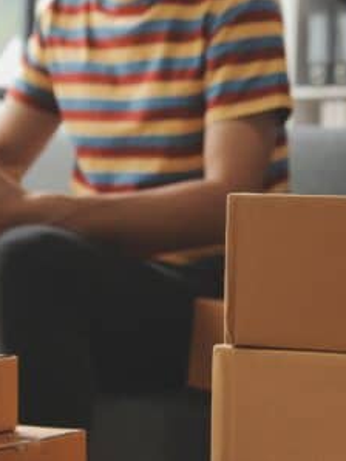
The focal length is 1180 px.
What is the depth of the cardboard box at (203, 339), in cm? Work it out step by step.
Edge pixels: (212, 299), (202, 390)
True size ≈ 12.8 cm
Size in pixels = √((212 - 202)² + (390 - 299)²) = 92 px
Depth = focal length × true size / size in pixels = 1180 × 12.8 / 92 = 164.2 cm
